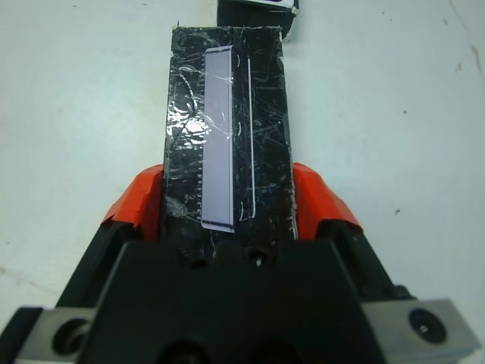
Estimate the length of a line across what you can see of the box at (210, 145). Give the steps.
Physical span ~ 5.7 cm
Endpoints: (165, 145), (289, 145)
Apparent span = 289 - 165 = 124 px
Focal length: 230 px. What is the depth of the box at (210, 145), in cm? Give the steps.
Distance from the camera = focal length * physical span / apparent span = 230 * 5.7 / 124 = 10.6 cm
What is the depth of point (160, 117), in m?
0.130
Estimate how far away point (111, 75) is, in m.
0.134
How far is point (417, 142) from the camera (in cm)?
13.9
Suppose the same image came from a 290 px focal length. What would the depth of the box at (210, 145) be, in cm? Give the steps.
Distance from the camera = focal length * physical span / apparent span = 290 * 5.7 / 124 = 13.3 cm
